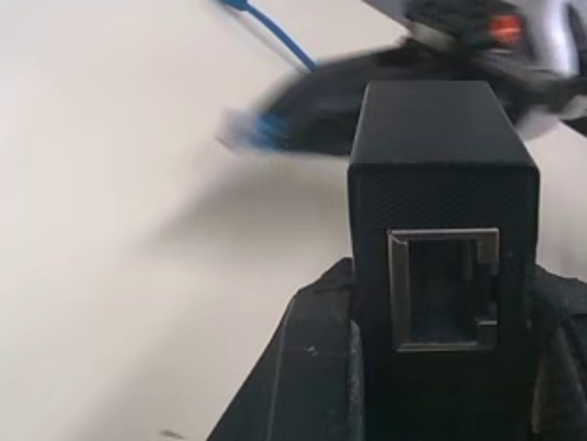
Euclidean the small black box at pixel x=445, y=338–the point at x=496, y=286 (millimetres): 8
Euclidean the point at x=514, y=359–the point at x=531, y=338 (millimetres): 3
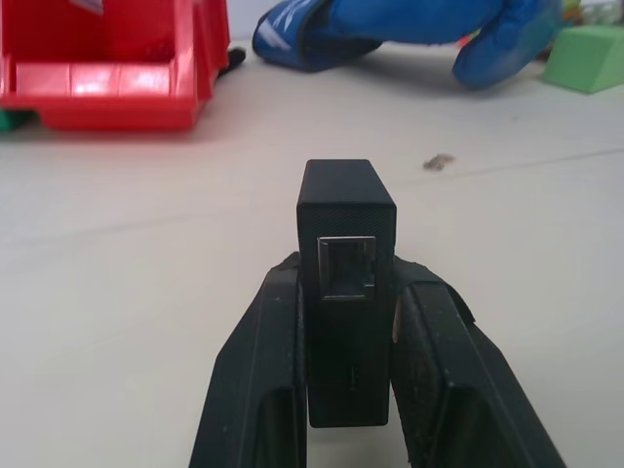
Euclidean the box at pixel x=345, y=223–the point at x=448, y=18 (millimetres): 292
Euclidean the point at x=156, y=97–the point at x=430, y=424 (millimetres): 246
